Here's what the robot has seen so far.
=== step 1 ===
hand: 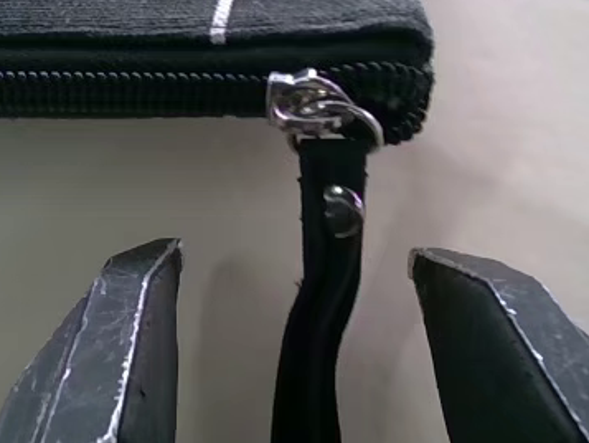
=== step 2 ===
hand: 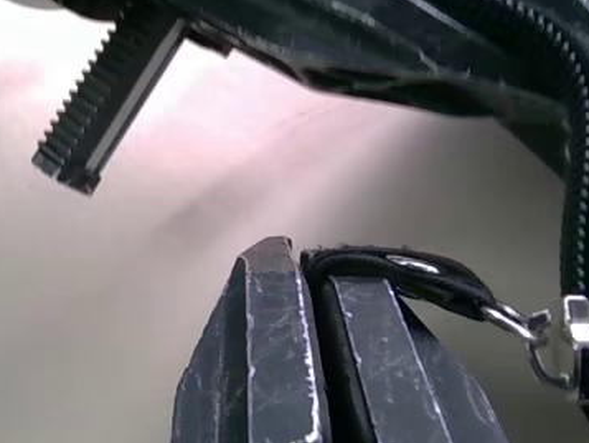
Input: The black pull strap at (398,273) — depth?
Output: Roughly 82mm from the viewpoint.
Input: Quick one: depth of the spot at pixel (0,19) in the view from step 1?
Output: Depth: 95mm.
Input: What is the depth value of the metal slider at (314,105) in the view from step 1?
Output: It's 91mm away.
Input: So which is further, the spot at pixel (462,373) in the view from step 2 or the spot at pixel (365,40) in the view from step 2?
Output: The spot at pixel (365,40) in the view from step 2 lies farther out.
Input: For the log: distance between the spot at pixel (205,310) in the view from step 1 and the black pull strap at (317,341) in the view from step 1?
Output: 19mm or so.
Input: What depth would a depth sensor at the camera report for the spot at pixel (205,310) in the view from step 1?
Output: Close to 101mm.
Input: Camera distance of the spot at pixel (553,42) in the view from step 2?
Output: That's 91mm.
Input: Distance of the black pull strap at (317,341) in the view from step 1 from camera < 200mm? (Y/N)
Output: Y
